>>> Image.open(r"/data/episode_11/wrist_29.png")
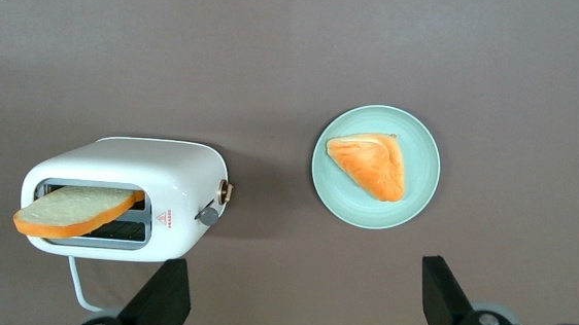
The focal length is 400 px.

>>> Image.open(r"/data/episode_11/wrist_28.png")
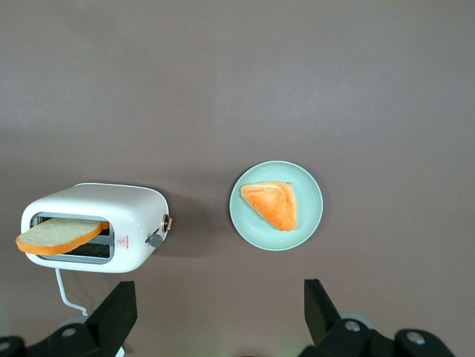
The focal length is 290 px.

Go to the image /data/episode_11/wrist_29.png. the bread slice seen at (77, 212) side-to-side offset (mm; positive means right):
-284
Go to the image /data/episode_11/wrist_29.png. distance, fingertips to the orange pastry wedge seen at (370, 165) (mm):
446
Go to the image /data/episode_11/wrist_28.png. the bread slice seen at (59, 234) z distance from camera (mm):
455
